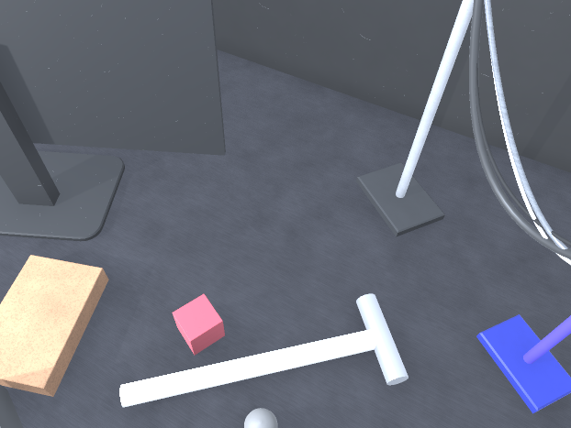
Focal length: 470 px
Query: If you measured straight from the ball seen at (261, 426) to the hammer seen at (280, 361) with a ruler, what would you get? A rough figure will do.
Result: The direct distance between the ball seen at (261, 426) and the hammer seen at (280, 361) works out to 3 in.
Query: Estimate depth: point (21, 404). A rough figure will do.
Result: From the look of it, point (21, 404) is 21 in from the camera.
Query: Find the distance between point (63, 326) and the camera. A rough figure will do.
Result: Point (63, 326) is at a depth of 22 in.
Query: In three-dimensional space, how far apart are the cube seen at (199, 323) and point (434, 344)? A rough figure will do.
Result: Between the cube seen at (199, 323) and point (434, 344), the distance is 12 in.
